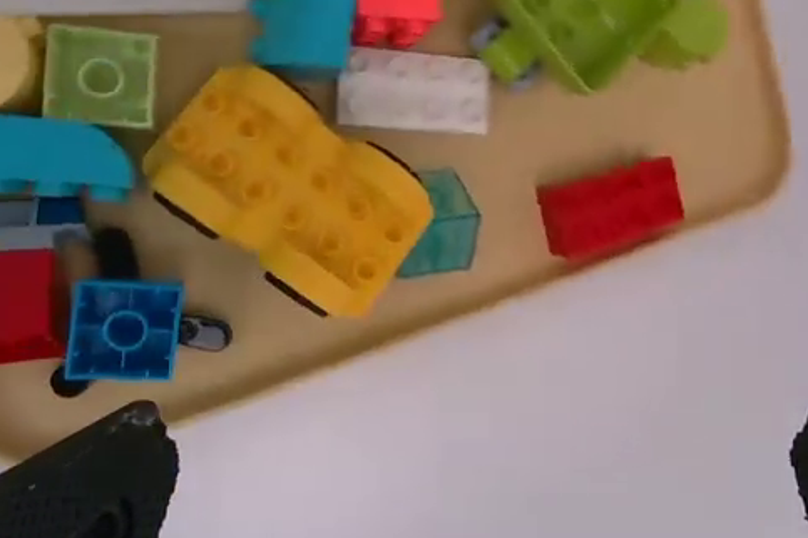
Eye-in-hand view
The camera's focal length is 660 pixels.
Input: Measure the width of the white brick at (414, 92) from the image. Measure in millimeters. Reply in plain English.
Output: Edge to edge, the white brick at (414, 92) spans 32 mm.
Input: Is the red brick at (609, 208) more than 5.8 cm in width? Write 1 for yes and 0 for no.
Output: 0
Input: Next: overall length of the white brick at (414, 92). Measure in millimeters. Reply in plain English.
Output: The span of the white brick at (414, 92) along its longest direction is 63 mm.
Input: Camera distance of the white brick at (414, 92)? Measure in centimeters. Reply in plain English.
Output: From where the picture was taken, the white brick at (414, 92) is about 26.8 cm away.
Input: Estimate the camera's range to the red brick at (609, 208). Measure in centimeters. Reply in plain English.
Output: Relative to the camera, the red brick at (609, 208) sits at a depth of 29.1 cm.
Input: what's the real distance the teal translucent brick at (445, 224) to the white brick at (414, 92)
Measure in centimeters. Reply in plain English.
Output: The 3D distance between the teal translucent brick at (445, 224) and the white brick at (414, 92) comes to 5.6 cm.
